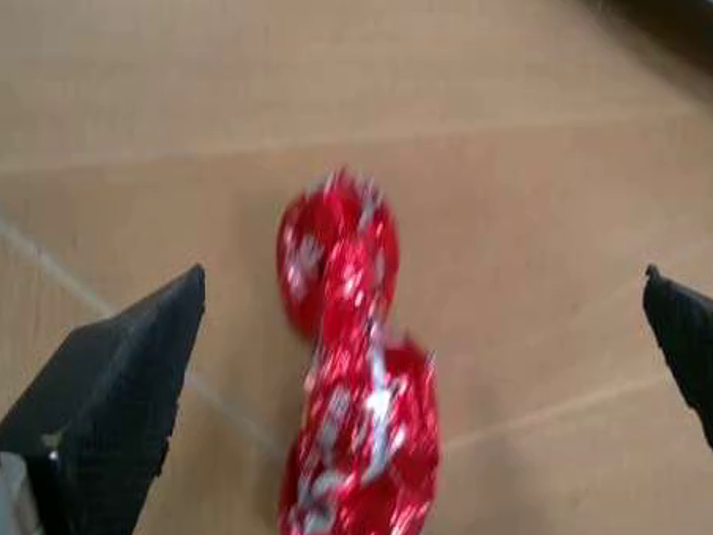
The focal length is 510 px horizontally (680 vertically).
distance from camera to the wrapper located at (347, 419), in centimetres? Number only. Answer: 18.0
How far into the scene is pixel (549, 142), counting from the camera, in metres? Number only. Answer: 0.316
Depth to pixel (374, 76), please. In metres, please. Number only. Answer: 0.314
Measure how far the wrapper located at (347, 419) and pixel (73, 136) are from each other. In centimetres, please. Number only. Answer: 17.8
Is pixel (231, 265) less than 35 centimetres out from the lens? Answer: Yes.
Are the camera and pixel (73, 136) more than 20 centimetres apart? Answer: Yes.
